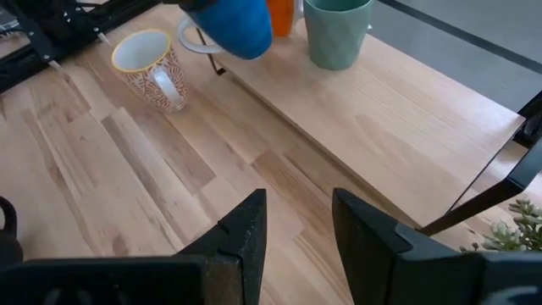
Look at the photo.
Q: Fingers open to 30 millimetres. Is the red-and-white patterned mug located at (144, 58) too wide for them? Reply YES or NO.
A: YES
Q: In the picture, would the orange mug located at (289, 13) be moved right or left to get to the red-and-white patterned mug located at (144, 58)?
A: left
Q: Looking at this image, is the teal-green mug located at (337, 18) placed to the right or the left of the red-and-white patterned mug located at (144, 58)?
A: right
